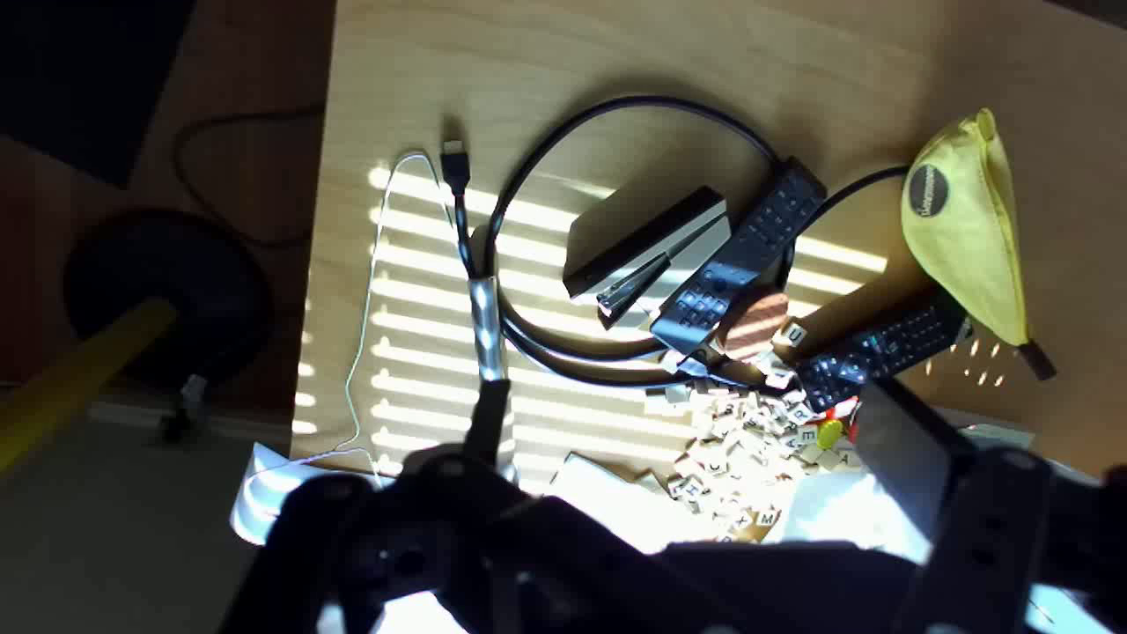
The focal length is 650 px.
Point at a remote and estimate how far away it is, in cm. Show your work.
Position in the image: (694, 309)
Edge pixels: (665, 343), (812, 174)
Size in pixels = √((812 − 665)² + (343 − 174)²) = 224 px
Actual size ≈ 17.7 cm
Depth = focal length × actual size / size in pixels = 650 × 17.7 / 224 = 51.4 cm
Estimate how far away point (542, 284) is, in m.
0.535
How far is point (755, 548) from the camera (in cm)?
9.7
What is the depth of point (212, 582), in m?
0.929
